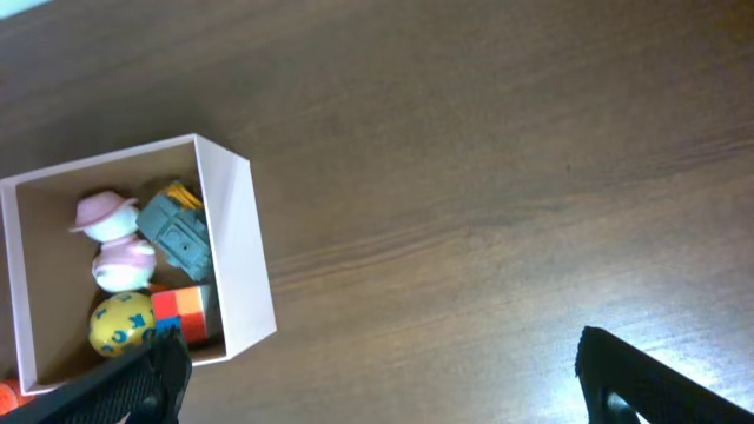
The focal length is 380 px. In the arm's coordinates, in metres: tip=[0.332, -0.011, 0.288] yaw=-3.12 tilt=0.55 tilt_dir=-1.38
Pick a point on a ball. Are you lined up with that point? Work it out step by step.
Ball: at (121, 322)
Where the gripper would land: (404, 277)
Error right in the image ~ -0.262 m
Error up in the image ~ -0.041 m
Image right, in the arm's axes = (cos(yaw), sin(yaw)) = (cos(-3.12), sin(-3.12)) = (-1.000, -0.022)
Image up, in the arm's axes = (-sin(yaw), cos(yaw)) = (0.022, -1.000)
Move = error right * image right + error up * image up = -0.262 * (-1.000, -0.022) + (-0.041) * (0.022, -1.000) = (0.261, 0.047) m
Target = tip + move = (0.332, -0.011) + (0.261, 0.047) = (0.593, 0.036) m
Distance to move = sqrt(0.261**2 + 0.047**2) = 0.265 m
Lined up (within 0.02 m)? 0.265 >= 0.02, so no
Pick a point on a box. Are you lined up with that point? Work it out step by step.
Box: at (55, 295)
Where the gripper would land: (404, 277)
Error right in the image ~ -0.328 m
Error up in the image ~ -0.017 m
Image right, in the arm's axes = (cos(yaw), sin(yaw)) = (cos(-3.12), sin(-3.12)) = (-1.000, -0.022)
Image up, in the arm's axes = (-sin(yaw), cos(yaw)) = (0.022, -1.000)
Move = error right * image right + error up * image up = -0.328 * (-1.000, -0.022) + (-0.017) * (0.022, -1.000) = (0.328, 0.024) m
Target = tip + move = (0.332, -0.011) + (0.328, 0.024) = (0.660, 0.013) m
Distance to move = sqrt(0.328**2 + 0.024**2) = 0.329 m
Lined up (within 0.02 m)? 0.329 >= 0.02, so no
